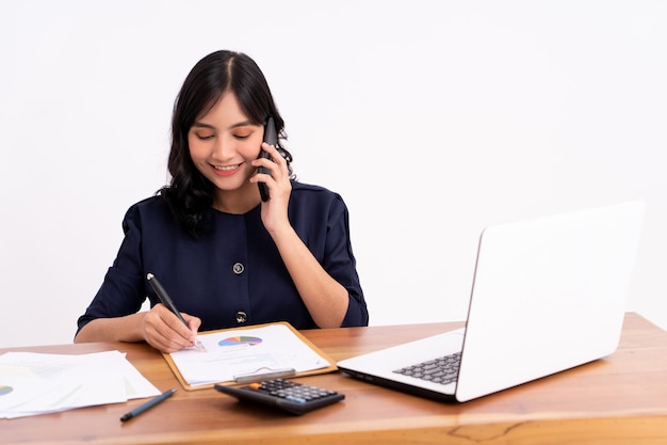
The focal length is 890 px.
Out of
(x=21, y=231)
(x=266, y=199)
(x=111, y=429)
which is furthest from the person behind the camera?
(x=21, y=231)

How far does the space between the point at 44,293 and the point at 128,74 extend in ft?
2.97

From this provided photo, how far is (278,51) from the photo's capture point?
351cm

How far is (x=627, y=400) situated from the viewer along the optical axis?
144 centimetres

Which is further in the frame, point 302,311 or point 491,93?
point 491,93

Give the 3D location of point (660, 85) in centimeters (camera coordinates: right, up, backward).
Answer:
(138, 57, -377)

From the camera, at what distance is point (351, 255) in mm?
2299

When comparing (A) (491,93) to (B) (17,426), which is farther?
(A) (491,93)

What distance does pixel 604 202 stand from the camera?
3.82m

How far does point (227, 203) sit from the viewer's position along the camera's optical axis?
2258 mm

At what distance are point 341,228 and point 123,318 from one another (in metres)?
0.63

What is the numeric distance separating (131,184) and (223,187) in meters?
1.42

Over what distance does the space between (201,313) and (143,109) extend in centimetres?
152

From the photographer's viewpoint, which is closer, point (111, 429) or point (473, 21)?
point (111, 429)

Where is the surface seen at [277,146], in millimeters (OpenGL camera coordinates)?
(-143, 193, -2281)

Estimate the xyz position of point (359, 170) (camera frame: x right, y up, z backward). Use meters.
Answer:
(0.11, 0.21, -3.63)

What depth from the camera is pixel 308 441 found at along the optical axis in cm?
129

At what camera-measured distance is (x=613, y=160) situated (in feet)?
12.4

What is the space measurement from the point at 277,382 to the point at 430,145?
234 cm

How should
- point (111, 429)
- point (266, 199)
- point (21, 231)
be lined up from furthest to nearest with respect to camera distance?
point (21, 231) > point (266, 199) > point (111, 429)

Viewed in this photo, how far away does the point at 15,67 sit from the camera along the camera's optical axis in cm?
331

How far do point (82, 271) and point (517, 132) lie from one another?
6.02 ft

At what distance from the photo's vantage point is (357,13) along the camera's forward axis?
356 cm
